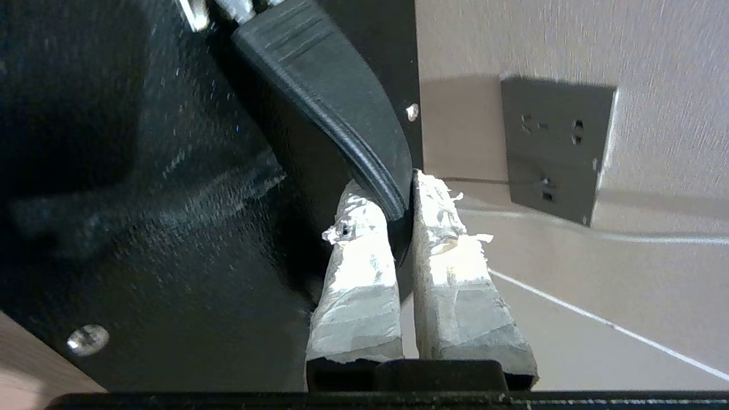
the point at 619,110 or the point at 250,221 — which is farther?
the point at 619,110

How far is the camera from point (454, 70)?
370mm

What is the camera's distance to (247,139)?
130 mm

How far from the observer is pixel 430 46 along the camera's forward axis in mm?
365

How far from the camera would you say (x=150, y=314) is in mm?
126

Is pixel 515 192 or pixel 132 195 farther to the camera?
pixel 515 192

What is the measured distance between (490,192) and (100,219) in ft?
1.467

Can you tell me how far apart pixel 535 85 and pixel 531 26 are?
5.3cm

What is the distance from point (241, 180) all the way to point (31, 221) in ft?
0.190

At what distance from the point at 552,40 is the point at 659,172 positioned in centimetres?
15.4

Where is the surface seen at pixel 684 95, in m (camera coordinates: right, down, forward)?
(0.236, -0.082, 0.268)

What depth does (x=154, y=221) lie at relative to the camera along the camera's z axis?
4.62 inches

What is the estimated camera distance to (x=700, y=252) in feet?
1.162

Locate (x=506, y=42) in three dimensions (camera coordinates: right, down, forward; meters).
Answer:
(0.123, -0.144, 0.319)

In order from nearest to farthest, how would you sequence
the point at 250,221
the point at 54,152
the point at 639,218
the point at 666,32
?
the point at 54,152 → the point at 250,221 → the point at 666,32 → the point at 639,218

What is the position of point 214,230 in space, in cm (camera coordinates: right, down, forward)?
(-5.4, 0.9, 13.1)

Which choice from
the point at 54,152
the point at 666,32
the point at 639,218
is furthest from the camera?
the point at 639,218

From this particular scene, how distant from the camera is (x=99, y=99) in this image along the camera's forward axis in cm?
10.0

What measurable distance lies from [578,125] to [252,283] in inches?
12.70

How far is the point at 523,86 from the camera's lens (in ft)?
1.116

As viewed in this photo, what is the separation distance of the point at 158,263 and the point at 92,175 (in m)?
0.035

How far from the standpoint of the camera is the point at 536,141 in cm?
37.7

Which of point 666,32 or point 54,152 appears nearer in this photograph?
point 54,152
